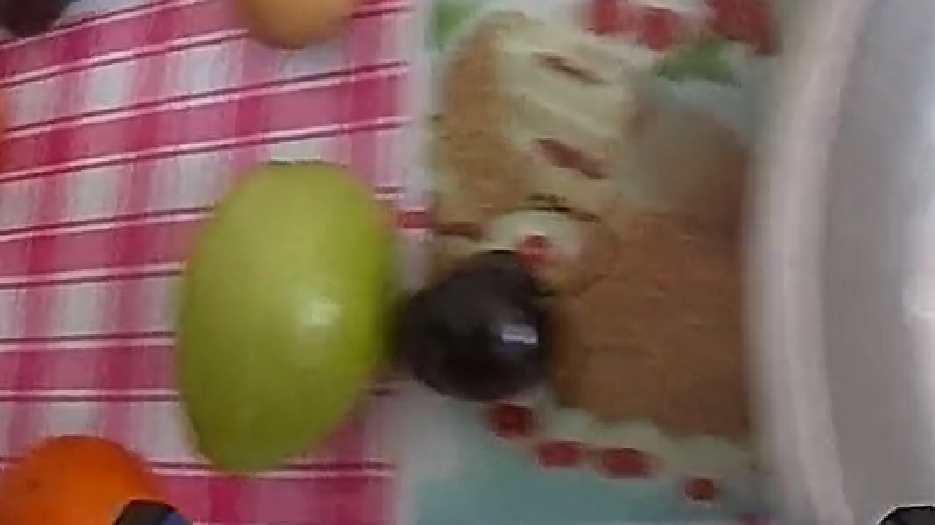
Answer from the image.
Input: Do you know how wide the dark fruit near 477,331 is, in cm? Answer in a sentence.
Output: The real-world width of the dark fruit near 477,331 is close to 2.5 centimetres.
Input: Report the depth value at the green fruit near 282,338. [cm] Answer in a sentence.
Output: Measured from the camera, the green fruit near 282,338 is 16.7 centimetres away.
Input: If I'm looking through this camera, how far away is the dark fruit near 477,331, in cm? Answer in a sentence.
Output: The dark fruit near 477,331 sits 17.0 centimetres from the camera.
